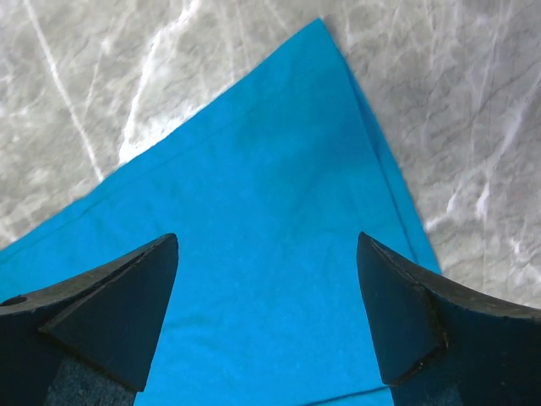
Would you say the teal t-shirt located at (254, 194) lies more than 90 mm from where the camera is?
Yep
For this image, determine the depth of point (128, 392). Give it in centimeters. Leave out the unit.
10.2
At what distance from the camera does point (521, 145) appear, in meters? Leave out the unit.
0.168
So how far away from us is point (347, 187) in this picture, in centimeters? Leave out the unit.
19.4
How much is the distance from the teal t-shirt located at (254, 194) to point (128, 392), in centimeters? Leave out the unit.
12.8
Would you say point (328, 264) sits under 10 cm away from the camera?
Nope
